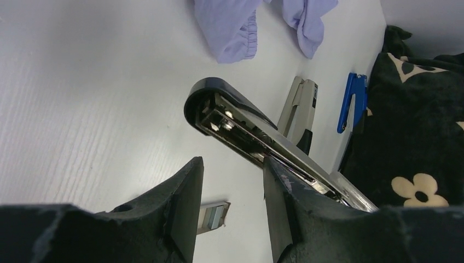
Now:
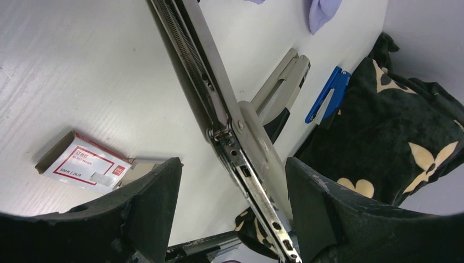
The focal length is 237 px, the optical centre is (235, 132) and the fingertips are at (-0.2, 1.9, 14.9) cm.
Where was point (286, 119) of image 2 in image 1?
[310, 138]
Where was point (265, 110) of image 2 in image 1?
[288, 136]
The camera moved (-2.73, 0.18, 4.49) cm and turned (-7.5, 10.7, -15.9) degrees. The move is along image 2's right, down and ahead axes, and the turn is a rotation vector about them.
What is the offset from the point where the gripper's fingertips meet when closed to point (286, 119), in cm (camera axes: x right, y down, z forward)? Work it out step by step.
In image 1: (310, 138)
Lens distortion: small
With the camera's turn undone = (310, 138) rotated by (7.5, -10.7, 15.9) degrees = (264, 121)
Shift in x = 264 - 286 = -22 px
Pixels from centre = 264 - 235 = 29 px
Depth = (focal length × move right - pixels from centre × move ahead) / shift = (237 × (-2.73) - 29 × 4.49) / (-22) = (-647.01 - 130.21) / (-22) = -777.22 / (-22) = 35.3 cm
Right of the camera = (x - centre x) × depth / focal length = (286 - 235) × 35.3 / 237 = 7.6 cm
Down from the camera = (y - centre y) × depth / focal length = (119 - 132) × 35.3 / 237 = -1.9 cm
From the fingertips = (right, down, depth) - fingertips = (7.6, -1.9, 35.3) - (-0.2, 1.9, 14.9) = (7.8, -3.8, 20.4) cm
If I closed now, would that point be between the fingertips? no
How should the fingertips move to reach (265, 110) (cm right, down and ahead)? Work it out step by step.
In image 1: (288, 136)
Lens distortion: small
With the camera's turn undone = (288, 136) rotated by (7.5, -10.7, 15.9) degrees = (245, 114)
Shift in x = 245 - 265 = -20 px
Pixels from centre = 245 - 235 = 10 px
Depth = (focal length × move right - pixels from centre × move ahead) / shift = (237 × (-2.73) - 10 × 4.49) / (-20) = (-647.01 - 44.9) / (-20) = -691.91 / (-20) = 34.6 cm
Right of the camera = (x - centre x) × depth / focal length = (265 - 235) × 34.6 / 237 = 4.4 cm
Down from the camera = (y - centre y) × depth / focal length = (110 - 132) × 34.6 / 237 = -3.2 cm
From the fingertips = (right, down, depth) - fingertips = (4.4, -3.2, 34.6) - (-0.2, 1.9, 14.9) = (4.6, -5.1, 19.7) cm
If I closed now, would that point be between the fingertips? no
